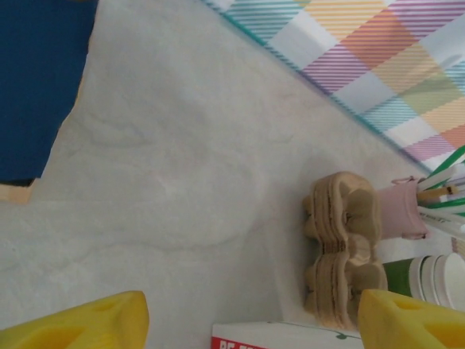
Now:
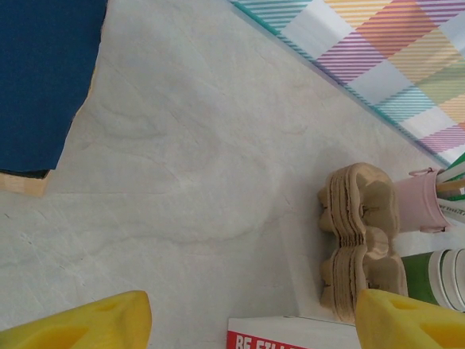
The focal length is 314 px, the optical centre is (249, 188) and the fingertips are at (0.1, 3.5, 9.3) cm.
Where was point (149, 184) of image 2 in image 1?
[134, 191]
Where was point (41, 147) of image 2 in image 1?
[26, 156]
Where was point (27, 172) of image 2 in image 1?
[12, 180]
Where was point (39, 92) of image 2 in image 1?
[25, 101]
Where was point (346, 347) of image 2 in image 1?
out of view
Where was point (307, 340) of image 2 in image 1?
[288, 345]
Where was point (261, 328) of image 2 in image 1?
[244, 334]
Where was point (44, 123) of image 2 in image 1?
[30, 132]
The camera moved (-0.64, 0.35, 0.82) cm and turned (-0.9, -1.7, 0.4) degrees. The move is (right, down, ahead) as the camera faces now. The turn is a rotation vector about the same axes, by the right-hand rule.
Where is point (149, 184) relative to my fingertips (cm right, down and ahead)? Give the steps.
Same point in image 1: (134, 191)
Lens distortion: small
Without the rotation = (134, 191) rotated by (0.9, 1.7, -0.4) degrees = (144, 187)
Shift in x = 144 - 149 = -5 px, too small to triangulate
Depth by eye: about 32.8 cm
Right of the camera: about -10.6 cm
Down from the camera: about -0.5 cm
From the fingertips = (right, down, depth) - fingertips = (-10.6, -0.5, 32.8) - (0.1, 3.5, 9.3) = (-10.7, -4.0, 23.5) cm
If I closed now, would that point be between the fingertips? no
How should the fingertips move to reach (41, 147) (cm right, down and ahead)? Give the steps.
Same point in image 1: (26, 156)
Lens distortion: small
Without the rotation = (26, 156) rotated by (0.9, 1.7, -0.4) degrees = (39, 153)
Shift in y = 153 - 147 = 6 px, too small to triangulate
Depth by eye: about 22.3 cm
Right of the camera: about -15.0 cm
Down from the camera: about -3.0 cm
From the fingertips = (right, down, depth) - fingertips = (-15.0, -3.0, 22.3) - (0.1, 3.5, 9.3) = (-15.1, -6.5, 13.0) cm
If I closed now, would that point be between the fingertips? no
